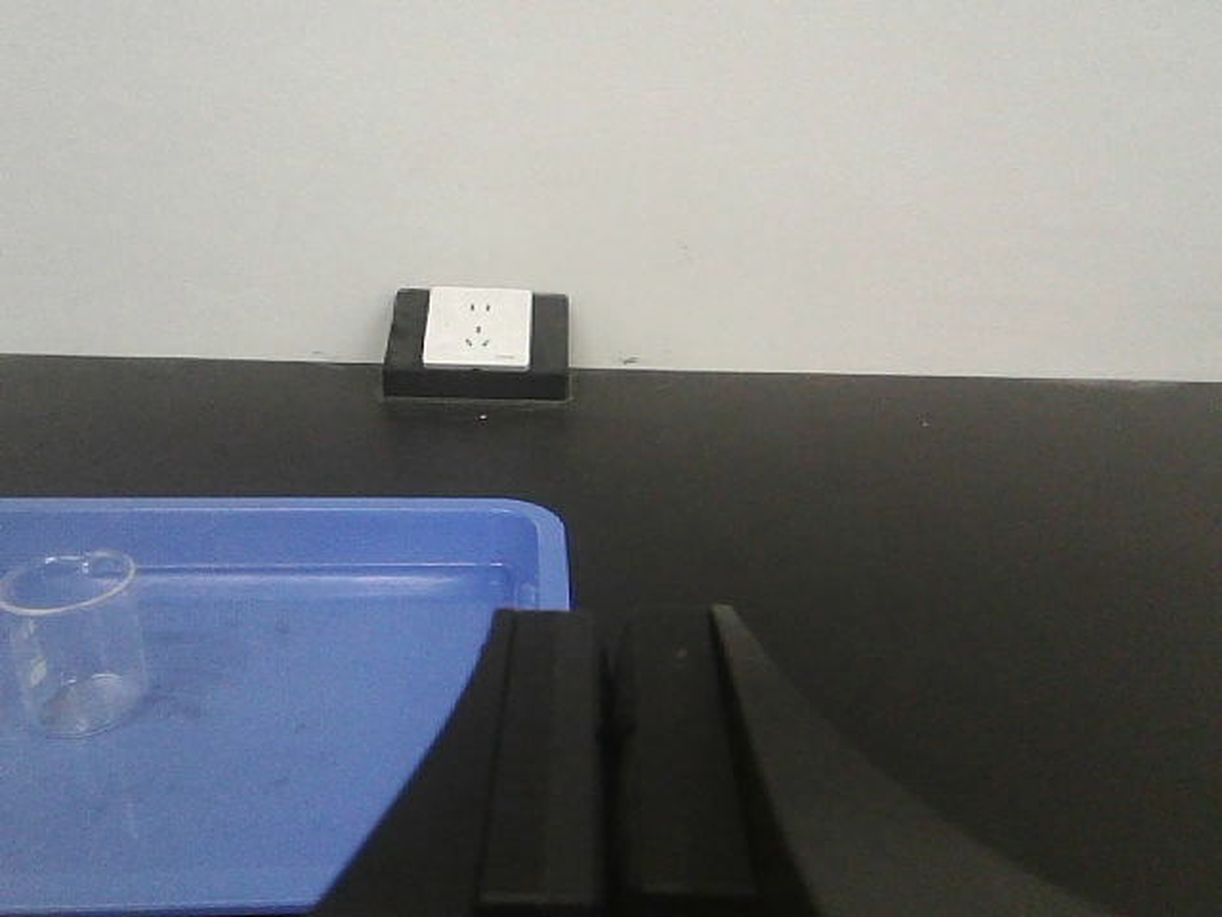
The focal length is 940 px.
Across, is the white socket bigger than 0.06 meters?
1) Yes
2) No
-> 1)
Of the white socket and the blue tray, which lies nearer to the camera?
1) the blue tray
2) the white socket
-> 1)
